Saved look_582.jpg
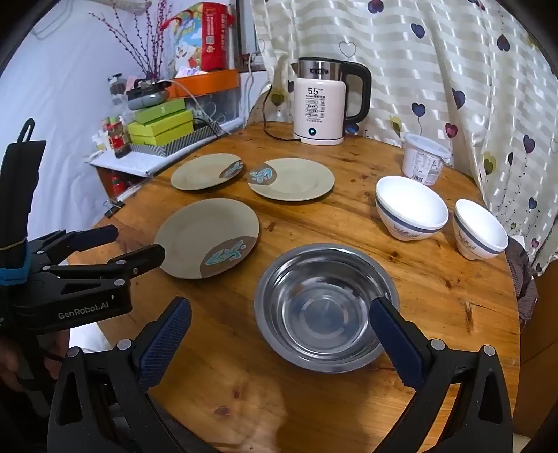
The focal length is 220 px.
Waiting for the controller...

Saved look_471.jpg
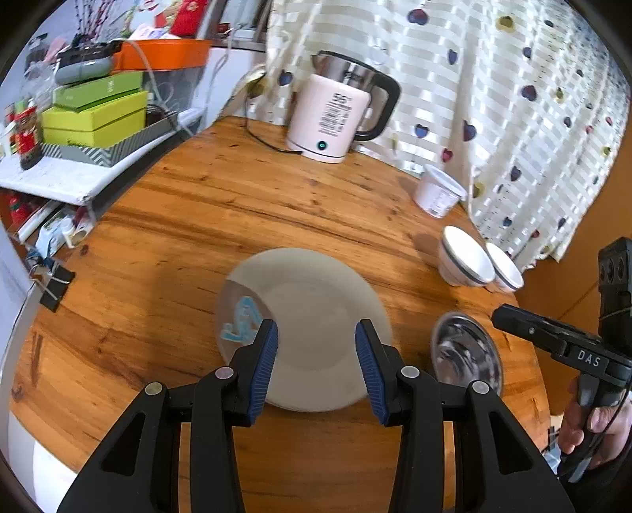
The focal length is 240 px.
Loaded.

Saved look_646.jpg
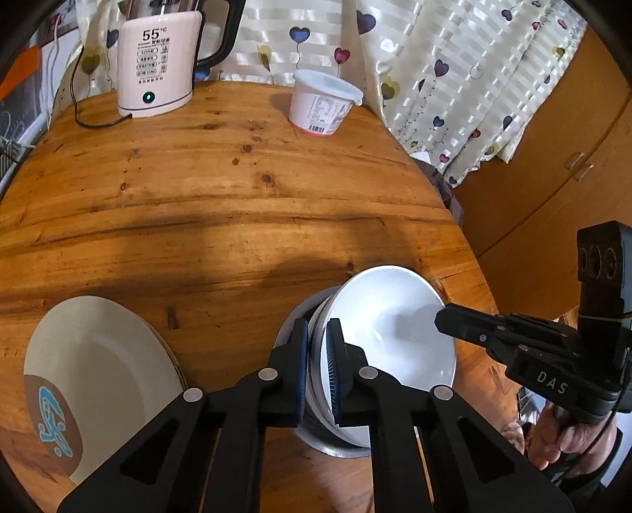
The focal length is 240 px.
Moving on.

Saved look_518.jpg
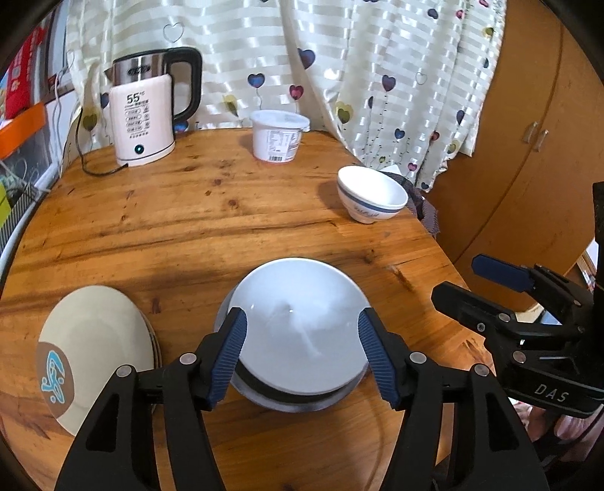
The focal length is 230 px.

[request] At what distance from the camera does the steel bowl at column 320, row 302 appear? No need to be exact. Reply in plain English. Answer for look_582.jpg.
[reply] Measured from the camera, the steel bowl at column 320, row 302 is 21 centimetres away.
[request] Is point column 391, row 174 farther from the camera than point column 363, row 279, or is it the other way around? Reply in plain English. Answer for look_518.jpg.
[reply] Given point column 391, row 174 and point column 363, row 279, the farther one from the lens is point column 391, row 174.
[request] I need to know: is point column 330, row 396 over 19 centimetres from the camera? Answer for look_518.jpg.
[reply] No
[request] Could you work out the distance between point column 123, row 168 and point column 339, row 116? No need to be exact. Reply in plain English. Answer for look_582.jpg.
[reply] From point column 123, row 168 to point column 339, row 116 it is 67 centimetres.
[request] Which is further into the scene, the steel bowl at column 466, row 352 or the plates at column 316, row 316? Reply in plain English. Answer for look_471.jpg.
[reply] Of the steel bowl at column 466, row 352 and the plates at column 316, row 316, the more distant from the viewpoint is the steel bowl.
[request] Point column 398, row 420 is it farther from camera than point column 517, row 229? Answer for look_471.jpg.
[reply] No
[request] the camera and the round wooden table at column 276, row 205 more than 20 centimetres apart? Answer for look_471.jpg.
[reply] Yes
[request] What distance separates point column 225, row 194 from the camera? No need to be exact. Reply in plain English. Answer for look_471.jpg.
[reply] Relative to the camera, point column 225, row 194 sits at a depth of 31 centimetres.
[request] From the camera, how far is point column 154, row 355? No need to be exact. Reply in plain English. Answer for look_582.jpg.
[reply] The z-distance from the camera to point column 154, row 355 is 6 centimetres.
